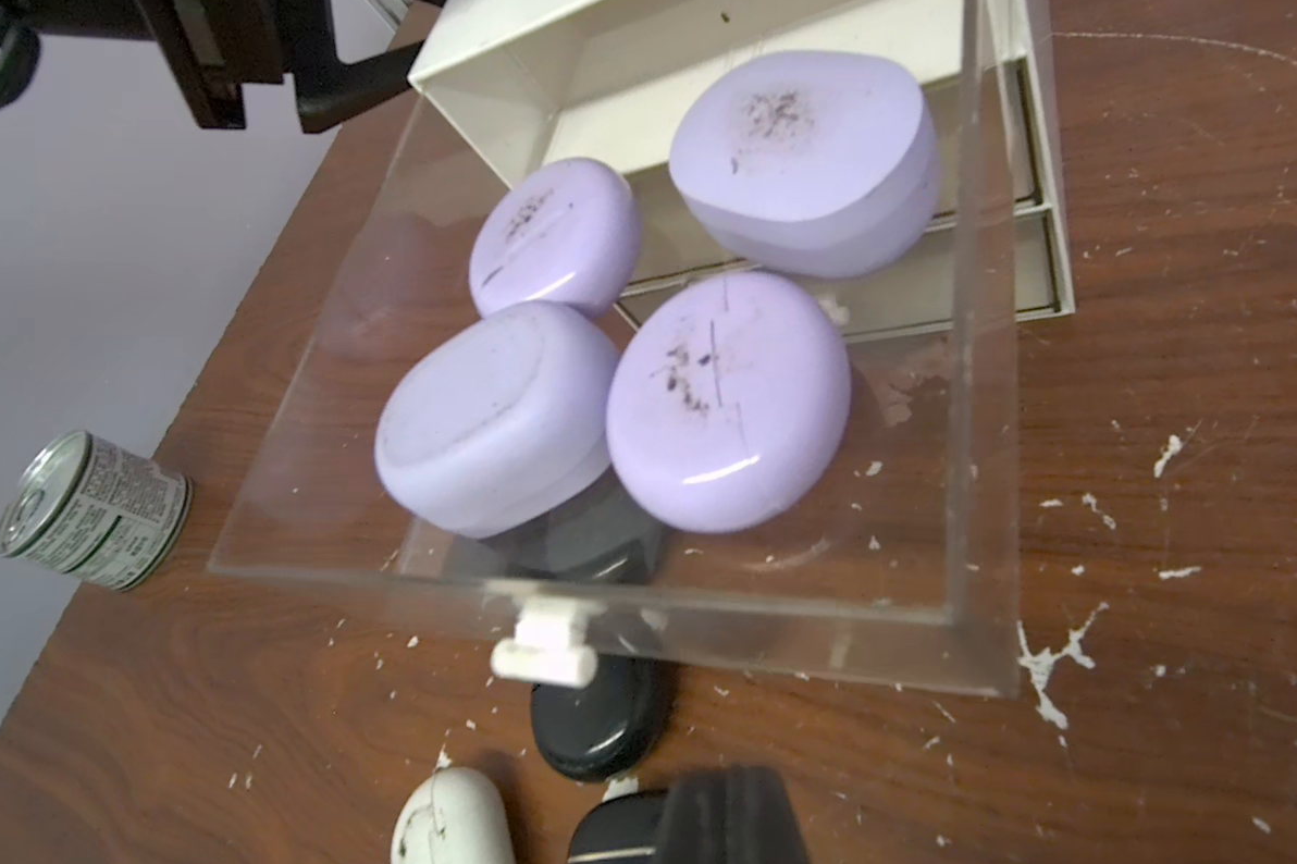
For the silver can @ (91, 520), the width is four inches.
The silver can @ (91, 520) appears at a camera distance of seventeen inches.
